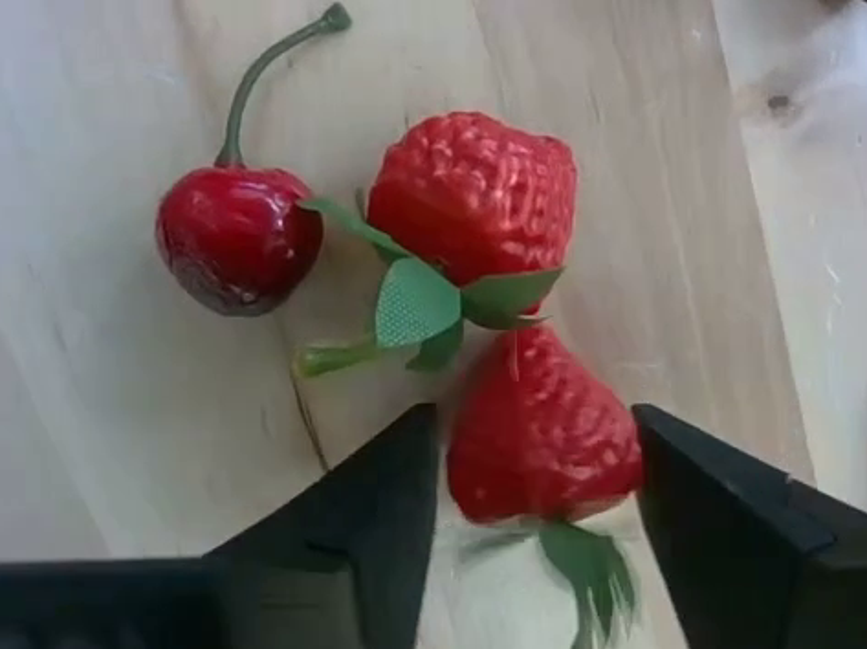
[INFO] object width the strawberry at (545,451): 27 mm
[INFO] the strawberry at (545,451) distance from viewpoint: 86 mm
